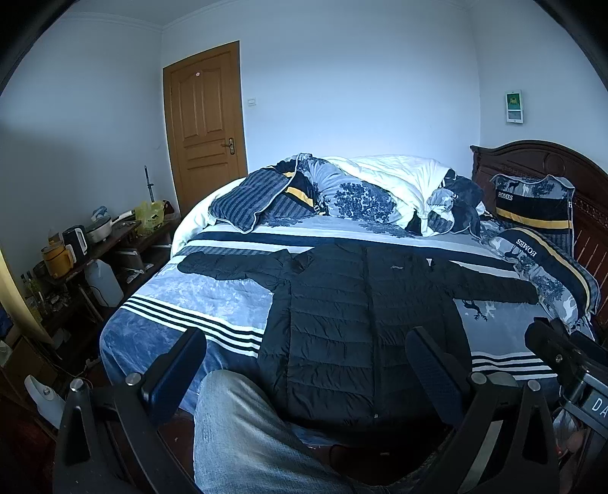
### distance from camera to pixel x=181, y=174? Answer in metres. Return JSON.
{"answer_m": 2.421}

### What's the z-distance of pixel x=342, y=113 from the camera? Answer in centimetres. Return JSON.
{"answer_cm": 188.0}

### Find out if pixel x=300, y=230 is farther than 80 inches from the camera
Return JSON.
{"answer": false}

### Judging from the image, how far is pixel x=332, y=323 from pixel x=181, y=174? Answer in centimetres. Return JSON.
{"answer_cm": 270.8}

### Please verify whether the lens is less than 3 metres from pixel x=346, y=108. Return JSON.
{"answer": true}

